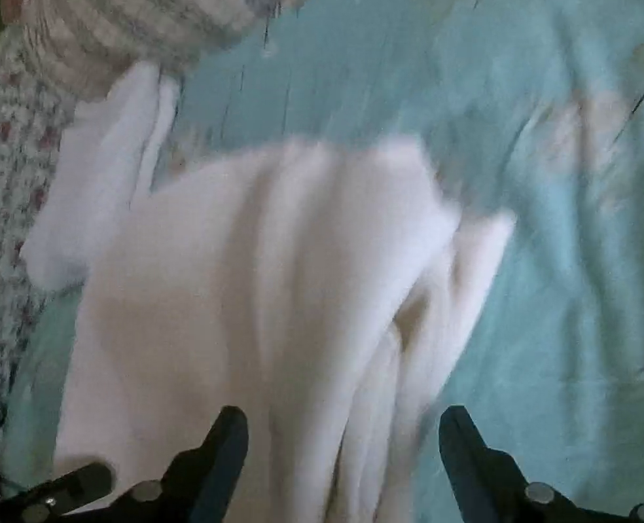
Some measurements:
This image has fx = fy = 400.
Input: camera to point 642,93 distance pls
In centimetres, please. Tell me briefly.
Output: Looking through the camera, point 642,93 is about 15.0 cm away.
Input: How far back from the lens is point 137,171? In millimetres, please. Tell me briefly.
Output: In camera coordinates, point 137,171 has a depth of 502 mm.
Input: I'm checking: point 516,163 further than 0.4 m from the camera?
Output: no
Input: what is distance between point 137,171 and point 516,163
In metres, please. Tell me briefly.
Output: Going straight from point 137,171 to point 516,163 covers 0.475 m.
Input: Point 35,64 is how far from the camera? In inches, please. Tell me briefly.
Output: The depth of point 35,64 is 21.4 in.
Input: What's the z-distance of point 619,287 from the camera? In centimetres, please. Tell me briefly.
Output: Measured from the camera, point 619,287 is 13.2 cm away.
